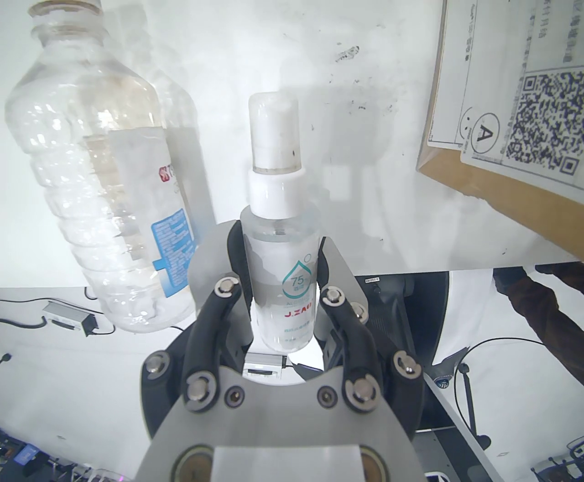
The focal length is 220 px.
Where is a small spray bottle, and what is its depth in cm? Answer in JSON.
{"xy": [280, 220], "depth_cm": 10.2}
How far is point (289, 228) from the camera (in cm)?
10.2
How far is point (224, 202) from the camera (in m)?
0.15
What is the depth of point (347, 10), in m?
0.10
